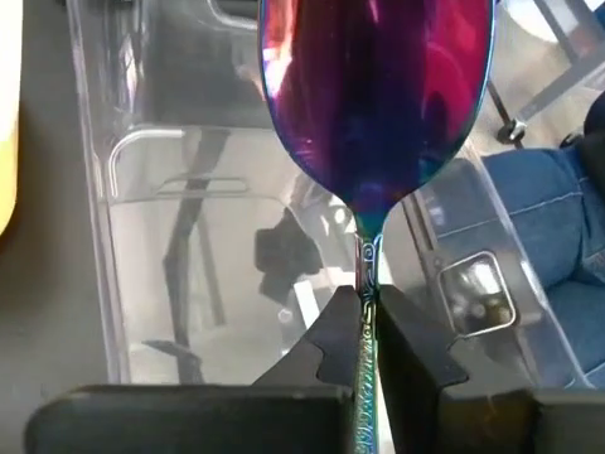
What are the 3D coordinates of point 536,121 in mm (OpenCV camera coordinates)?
(1197, -539, 2012)

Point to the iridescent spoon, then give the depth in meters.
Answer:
[376,101], 0.086 meters

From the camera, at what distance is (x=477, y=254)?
0.231m

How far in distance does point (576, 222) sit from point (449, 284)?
31.8 cm

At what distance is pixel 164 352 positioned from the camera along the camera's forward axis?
0.180m

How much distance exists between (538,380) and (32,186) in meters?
0.264

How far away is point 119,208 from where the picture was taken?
19.8 cm

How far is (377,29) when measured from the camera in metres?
0.080

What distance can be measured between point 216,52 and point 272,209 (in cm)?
8.6

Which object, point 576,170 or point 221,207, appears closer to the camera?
point 221,207

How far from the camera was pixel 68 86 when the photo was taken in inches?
8.47

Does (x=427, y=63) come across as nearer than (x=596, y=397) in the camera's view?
No

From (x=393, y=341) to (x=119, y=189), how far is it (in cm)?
16.8

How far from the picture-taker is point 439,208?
0.889 ft

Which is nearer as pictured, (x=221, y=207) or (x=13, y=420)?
(x=13, y=420)

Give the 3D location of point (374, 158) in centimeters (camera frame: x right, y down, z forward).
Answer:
(1.6, -1.5, 9.1)

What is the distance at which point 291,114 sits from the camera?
0.293 ft

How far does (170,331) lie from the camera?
0.605 feet
